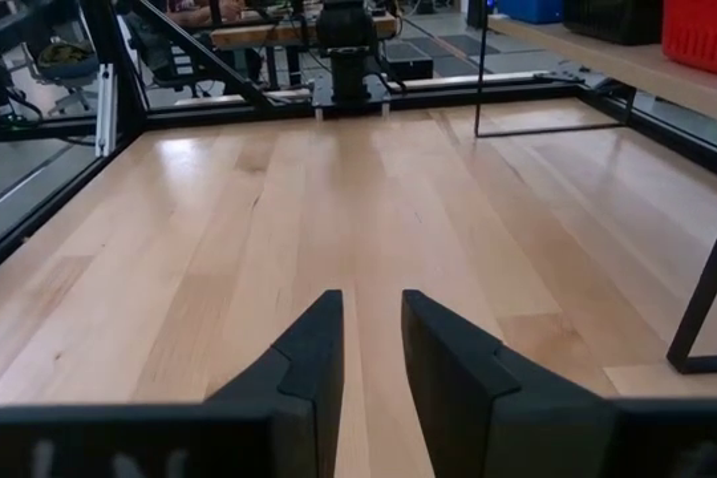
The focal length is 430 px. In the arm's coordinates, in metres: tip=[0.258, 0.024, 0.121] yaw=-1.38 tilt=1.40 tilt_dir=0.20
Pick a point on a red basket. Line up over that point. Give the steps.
Red basket: at (712, 27)
Going straight down, the gripper lands: below the picture
Offset right in the picture ≈ 0.195 m
Offset up in the picture ≈ 0.171 m
Picture right, in the arm's axes = (cos(yaw), sin(yaw)) = (cos(-1.38), sin(-1.38)) = (0.190, -0.982)
Picture up, in the arm's axes = (-sin(yaw), cos(yaw)) = (0.982, 0.190)
Move = offset right · picture right + offset up · picture up = 0.195 · (0.190, -0.982) + 0.171 · (0.982, 0.190) = (0.205, -0.159) m
Target = tip + move = (0.258, 0.024) + (0.205, -0.159) = (0.463, -0.135) m
Length of the move = √(0.205² + (-0.159)²) = 0.259 m
Lined up before the move (within 0.02 m)? 0.259 ≥ 0.02, so no
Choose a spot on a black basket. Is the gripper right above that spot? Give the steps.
Black basket: at (623, 21)
Going straight down, the gripper lands: below the picture
Offset right in the picture ≈ 0.199 m
Offset up in the picture ≈ 0.258 m
Picture right, in the arm's axes = (cos(yaw), sin(yaw)) = (cos(-1.38), sin(-1.38)) = (0.190, -0.982)
Picture up, in the arm's axes = (-sin(yaw), cos(yaw)) = (0.982, 0.190)
Move = offset right · picture right + offset up · picture up = 0.199 · (0.190, -0.982) + 0.258 · (0.982, 0.190) = (0.291, -0.146) m
Target = tip + move = (0.258, 0.024) + (0.291, -0.146) = (0.549, -0.122) m
Length of the move = √(0.291² + (-0.146)²) = 0.326 m
Lined up (within 0.02 m)? 0.326 ≥ 0.02, so no
